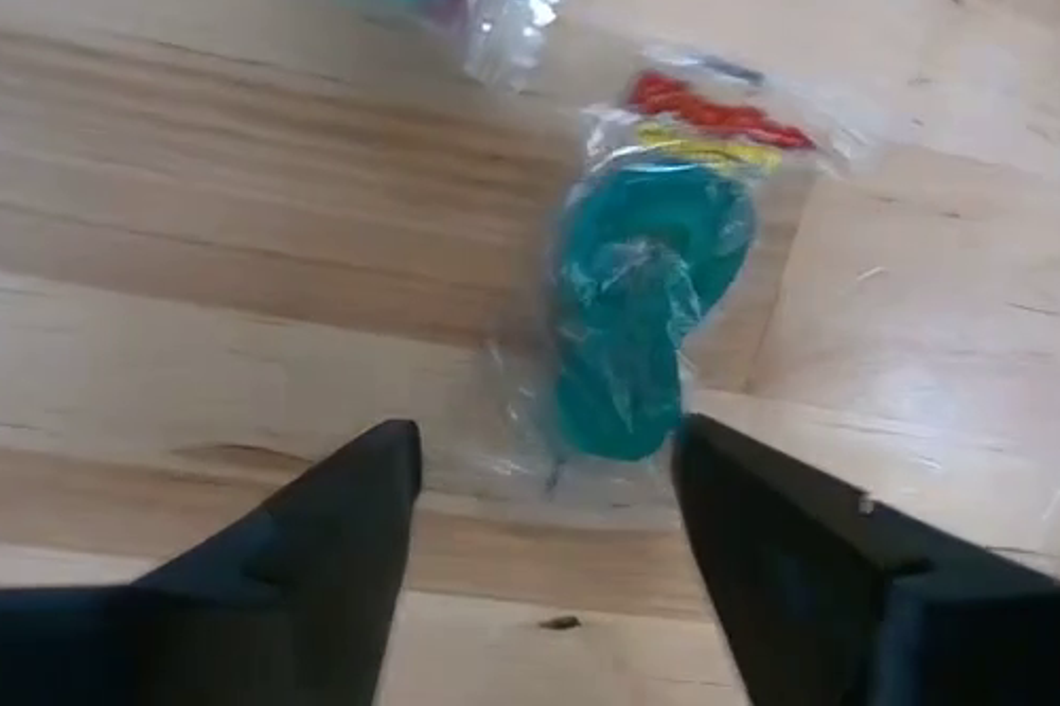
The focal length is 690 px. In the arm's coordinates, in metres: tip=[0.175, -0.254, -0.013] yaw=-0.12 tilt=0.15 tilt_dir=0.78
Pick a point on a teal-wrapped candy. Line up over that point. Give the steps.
Teal-wrapped candy: at (632, 314)
Spot straight below the gripper: (558, 444)
Offset right in the image ≈ 0.008 m
Offset up in the image ≈ 0.022 m
Image right, in the arm's axes = (cos(yaw), sin(yaw)) = (cos(-0.12), sin(-0.12)) = (0.993, -0.120)
Image up, in the arm's axes = (-sin(yaw), cos(yaw)) = (0.120, 0.993)
Move = offset right × image right + offset up × image up = 0.008 × (0.993, -0.120) + 0.022 × (0.120, 0.993) = (0.011, 0.021) m
Target = tip + move = (0.175, -0.254) + (0.011, 0.021) = (0.186, -0.233) m
Length of the move = √(0.011² + 0.021²) = 0.024 m
Lined up to begin with (within 0.02 m)? 0.024 ≥ 0.02, so no
